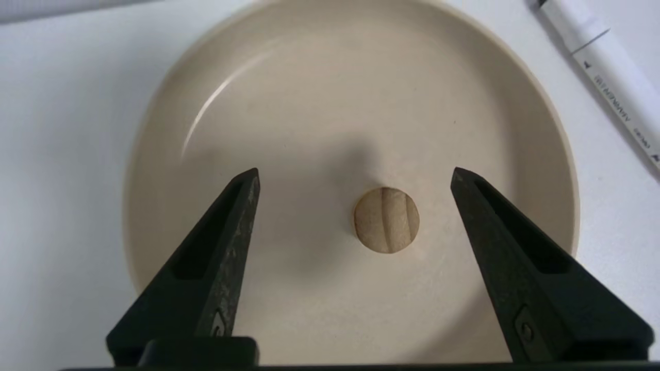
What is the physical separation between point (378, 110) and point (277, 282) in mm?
111

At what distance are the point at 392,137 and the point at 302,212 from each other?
6.6cm

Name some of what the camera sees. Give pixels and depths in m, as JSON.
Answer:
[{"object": "cylinder", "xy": [386, 220], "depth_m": 0.164}, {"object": "plate", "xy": [309, 78], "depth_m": 0.184}]

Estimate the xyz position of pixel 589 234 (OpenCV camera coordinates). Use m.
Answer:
(0.148, 0.029, 0.185)

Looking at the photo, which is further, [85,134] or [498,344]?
[85,134]

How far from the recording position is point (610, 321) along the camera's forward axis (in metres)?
0.063

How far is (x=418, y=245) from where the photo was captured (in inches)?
7.11

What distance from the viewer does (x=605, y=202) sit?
186mm

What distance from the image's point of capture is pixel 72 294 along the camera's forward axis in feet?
0.645

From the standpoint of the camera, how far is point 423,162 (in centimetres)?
18.7

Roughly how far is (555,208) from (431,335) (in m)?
0.089

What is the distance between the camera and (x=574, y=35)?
172 mm

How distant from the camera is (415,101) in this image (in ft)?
0.617

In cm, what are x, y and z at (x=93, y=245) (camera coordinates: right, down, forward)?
(-14.0, 3.7, 19.8)

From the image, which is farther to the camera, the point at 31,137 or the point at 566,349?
the point at 31,137

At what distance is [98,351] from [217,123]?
0.151m

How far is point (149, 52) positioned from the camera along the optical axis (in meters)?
0.201
